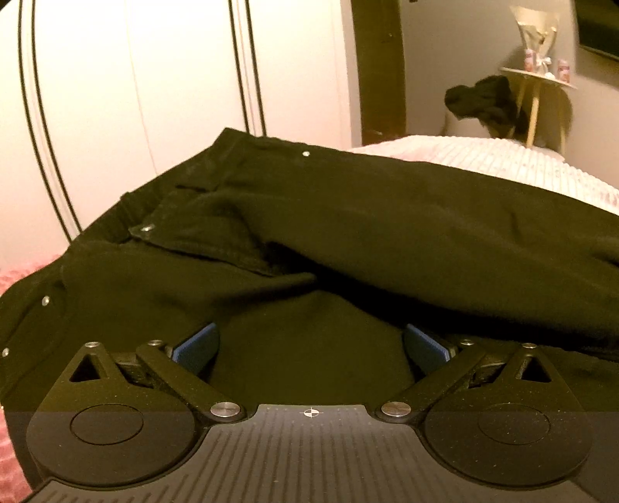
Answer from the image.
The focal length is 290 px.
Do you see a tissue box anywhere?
no

